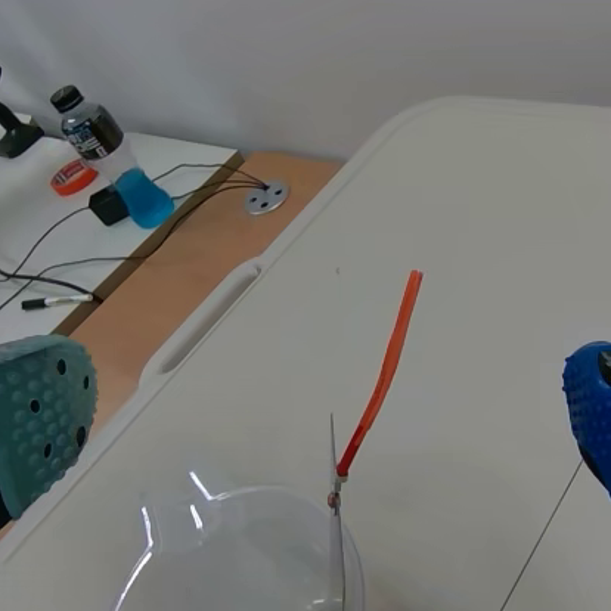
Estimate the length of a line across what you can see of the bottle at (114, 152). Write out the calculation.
Real span ~ 6.3 cm
Opposite edges: (94, 168), (128, 142)
Span in the image = sqrt((128 - 94)**2 + (168 - 142)**2) = 43 px
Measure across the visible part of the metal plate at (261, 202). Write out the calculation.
Real span ~ 7.0 cm
Opposite edges: (248, 210), (286, 185)
Span in the image = sqrt((286 - 248)**2 + (210 - 185)**2) = 45 px
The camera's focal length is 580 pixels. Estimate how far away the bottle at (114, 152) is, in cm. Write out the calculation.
Depth = focal length * real span / span in the image = 580 * 6.3 / 43 = 85.0 cm
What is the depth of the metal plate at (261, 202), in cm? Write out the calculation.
Depth = focal length * real span / span in the image = 580 * 7.0 / 45 = 90.2 cm
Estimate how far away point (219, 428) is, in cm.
34.7
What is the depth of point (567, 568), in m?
0.247
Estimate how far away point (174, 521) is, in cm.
31.7
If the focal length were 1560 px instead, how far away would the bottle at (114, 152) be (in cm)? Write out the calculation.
Depth = focal length * real span / span in the image = 1560 * 6.3 / 43 = 228.6 cm
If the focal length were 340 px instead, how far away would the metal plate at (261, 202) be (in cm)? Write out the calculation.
Depth = focal length * real span / span in the image = 340 * 7.0 / 45 = 52.9 cm
